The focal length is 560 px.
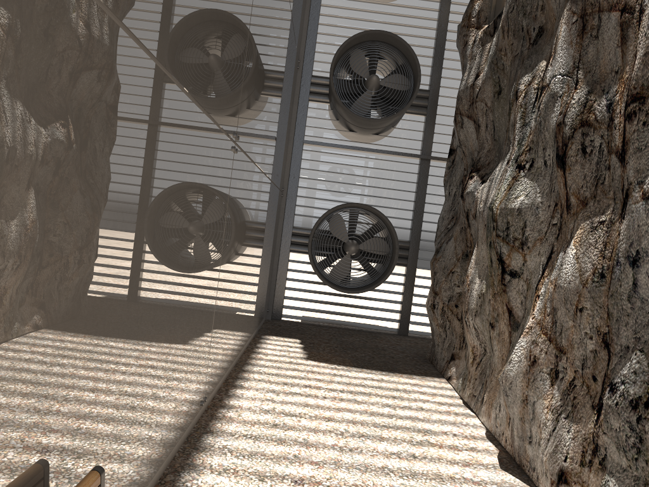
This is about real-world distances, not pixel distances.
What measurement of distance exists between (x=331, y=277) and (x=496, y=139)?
414 centimetres

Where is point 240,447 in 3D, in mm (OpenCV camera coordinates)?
(-688, 1670, 4607)

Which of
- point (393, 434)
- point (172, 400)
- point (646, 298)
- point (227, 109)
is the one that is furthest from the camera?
point (393, 434)

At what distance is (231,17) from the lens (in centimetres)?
419

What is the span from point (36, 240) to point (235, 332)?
5041 mm

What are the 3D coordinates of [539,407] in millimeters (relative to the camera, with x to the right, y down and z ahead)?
(1739, 1328, 4557)

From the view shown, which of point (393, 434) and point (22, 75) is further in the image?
point (393, 434)

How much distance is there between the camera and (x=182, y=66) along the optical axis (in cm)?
308

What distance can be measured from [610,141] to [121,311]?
11.8ft

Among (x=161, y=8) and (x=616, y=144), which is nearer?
(x=161, y=8)

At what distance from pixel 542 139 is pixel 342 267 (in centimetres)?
540

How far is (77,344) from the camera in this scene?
215 cm

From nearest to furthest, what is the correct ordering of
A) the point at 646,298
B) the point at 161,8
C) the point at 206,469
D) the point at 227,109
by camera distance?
1. the point at 161,8
2. the point at 646,298
3. the point at 206,469
4. the point at 227,109

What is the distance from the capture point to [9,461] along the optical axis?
5.73 feet

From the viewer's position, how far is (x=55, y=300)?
192 centimetres

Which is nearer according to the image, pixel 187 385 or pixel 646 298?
pixel 646 298

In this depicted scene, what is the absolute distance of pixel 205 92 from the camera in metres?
3.69

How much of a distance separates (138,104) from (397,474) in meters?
3.44

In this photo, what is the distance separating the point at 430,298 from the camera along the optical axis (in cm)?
856

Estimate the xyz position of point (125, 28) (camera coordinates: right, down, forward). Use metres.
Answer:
(-0.80, -0.86, 2.26)

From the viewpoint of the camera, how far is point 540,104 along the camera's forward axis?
5.39 m

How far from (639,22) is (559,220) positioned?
5.53 feet

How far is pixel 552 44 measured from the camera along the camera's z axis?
5.57 metres
